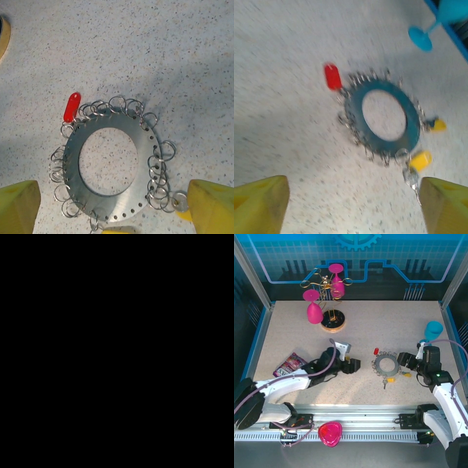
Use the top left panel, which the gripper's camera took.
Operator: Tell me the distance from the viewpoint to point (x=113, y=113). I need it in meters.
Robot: Around 0.256 meters.
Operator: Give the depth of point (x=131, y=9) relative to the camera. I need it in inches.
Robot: Roughly 11.6 inches from the viewpoint.
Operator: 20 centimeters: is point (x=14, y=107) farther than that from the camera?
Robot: Yep
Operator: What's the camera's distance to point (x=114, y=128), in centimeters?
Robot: That's 25.2 centimeters.
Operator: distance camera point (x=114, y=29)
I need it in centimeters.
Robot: Looks like 29.8 centimeters.
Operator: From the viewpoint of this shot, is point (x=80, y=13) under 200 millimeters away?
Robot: Nope
